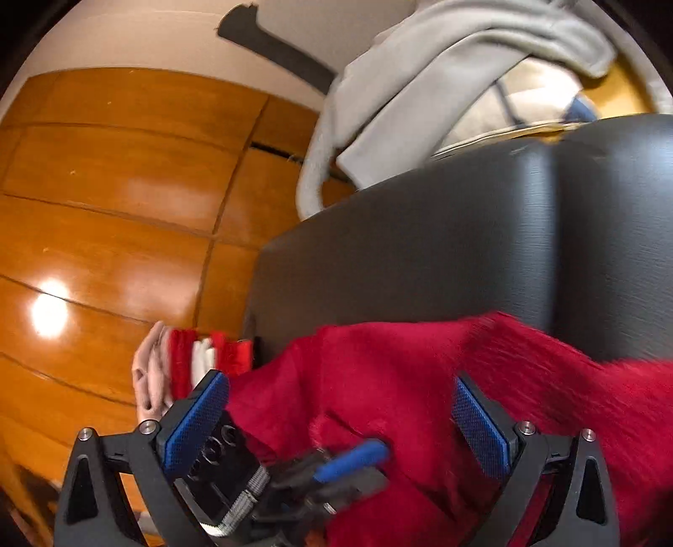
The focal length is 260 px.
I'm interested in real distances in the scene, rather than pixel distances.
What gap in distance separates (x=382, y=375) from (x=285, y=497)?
0.11 meters

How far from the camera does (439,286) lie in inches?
6.45

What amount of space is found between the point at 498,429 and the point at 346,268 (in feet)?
0.77

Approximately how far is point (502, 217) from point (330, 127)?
599mm

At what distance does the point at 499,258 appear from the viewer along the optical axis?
125 mm

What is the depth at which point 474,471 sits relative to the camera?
0.299 ft

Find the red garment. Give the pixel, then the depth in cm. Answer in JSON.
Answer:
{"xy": [420, 370], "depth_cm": 13.9}

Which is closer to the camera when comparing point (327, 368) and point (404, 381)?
point (404, 381)

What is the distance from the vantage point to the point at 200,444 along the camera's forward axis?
7.7 cm

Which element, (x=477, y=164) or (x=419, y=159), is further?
(x=419, y=159)

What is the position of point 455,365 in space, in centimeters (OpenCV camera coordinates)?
(6.2, 3.8, 12.1)

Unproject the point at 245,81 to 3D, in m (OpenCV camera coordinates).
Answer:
(-0.431, -0.995, 0.856)

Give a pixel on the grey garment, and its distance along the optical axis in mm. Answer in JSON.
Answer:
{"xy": [400, 84], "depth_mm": 315}

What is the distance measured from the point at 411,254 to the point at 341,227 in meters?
0.14

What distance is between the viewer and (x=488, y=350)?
116 millimetres

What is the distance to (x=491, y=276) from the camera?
0.13 metres

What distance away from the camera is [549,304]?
9.4cm

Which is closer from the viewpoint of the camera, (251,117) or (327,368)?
(327,368)

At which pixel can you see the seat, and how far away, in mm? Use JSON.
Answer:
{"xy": [462, 252], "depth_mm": 151}

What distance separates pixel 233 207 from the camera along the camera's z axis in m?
0.95
